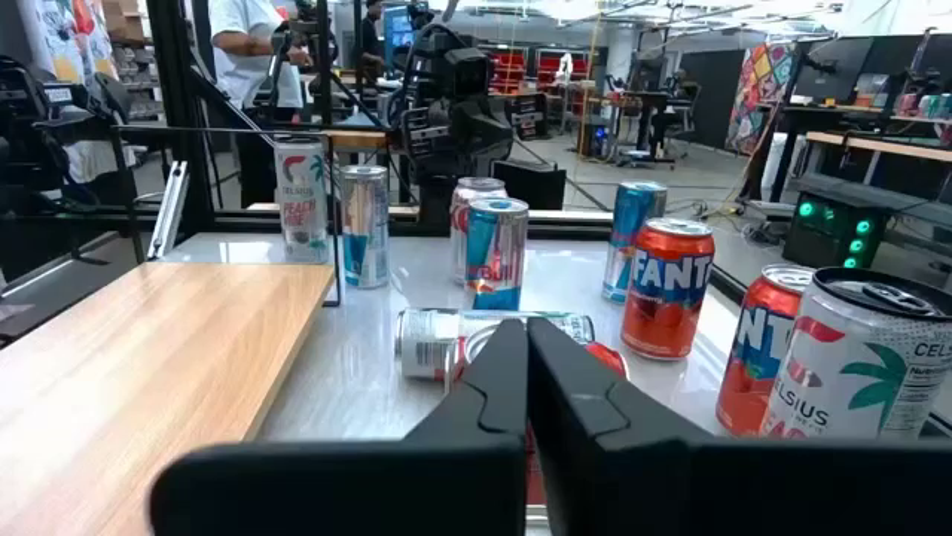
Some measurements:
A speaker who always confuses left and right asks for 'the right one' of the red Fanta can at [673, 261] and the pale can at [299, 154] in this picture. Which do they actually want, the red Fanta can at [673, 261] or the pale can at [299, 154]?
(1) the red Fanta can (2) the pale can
(2)
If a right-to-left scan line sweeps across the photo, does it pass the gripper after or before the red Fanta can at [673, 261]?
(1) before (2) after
(2)
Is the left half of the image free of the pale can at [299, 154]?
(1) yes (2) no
(2)
